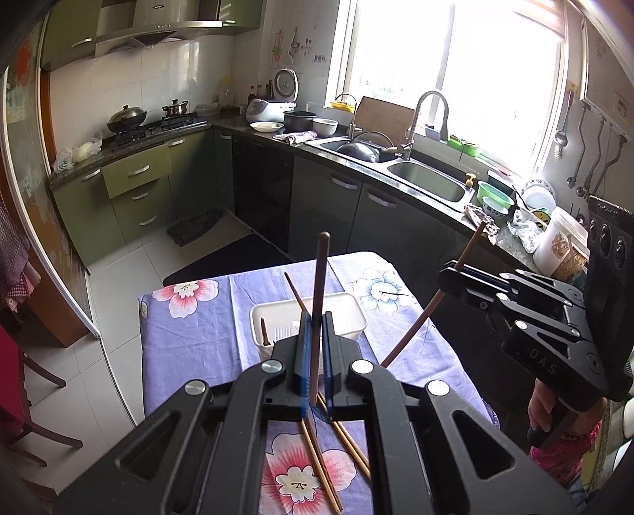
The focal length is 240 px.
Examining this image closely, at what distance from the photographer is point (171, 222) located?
5.533ft

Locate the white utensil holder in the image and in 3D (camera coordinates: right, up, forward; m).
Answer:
(344, 314), at (0.039, -0.073, 0.320)

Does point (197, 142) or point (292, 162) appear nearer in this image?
point (292, 162)

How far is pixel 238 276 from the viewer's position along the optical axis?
0.540 metres

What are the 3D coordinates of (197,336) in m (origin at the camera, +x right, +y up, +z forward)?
(-0.226, -0.148, 0.415)

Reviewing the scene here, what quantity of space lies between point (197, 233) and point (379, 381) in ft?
6.277

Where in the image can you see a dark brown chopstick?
(319,293)

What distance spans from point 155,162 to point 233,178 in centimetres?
58.6

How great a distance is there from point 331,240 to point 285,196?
0.364 m

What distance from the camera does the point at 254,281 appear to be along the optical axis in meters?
0.534

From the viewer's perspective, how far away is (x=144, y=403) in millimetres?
294

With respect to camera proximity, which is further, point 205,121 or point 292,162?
point 205,121

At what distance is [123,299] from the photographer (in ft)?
3.938

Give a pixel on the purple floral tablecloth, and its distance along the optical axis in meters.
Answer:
[190, 340], 0.406 meters

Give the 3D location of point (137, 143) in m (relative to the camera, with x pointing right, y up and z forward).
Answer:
(-1.152, 0.758, 1.131)

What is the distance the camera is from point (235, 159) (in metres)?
1.473

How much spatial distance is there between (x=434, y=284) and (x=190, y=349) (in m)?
0.885

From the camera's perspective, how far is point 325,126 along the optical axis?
1.229 metres

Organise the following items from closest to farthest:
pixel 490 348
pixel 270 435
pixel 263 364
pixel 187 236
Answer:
1. pixel 263 364
2. pixel 270 435
3. pixel 490 348
4. pixel 187 236

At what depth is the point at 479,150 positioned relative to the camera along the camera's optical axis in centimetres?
104.0
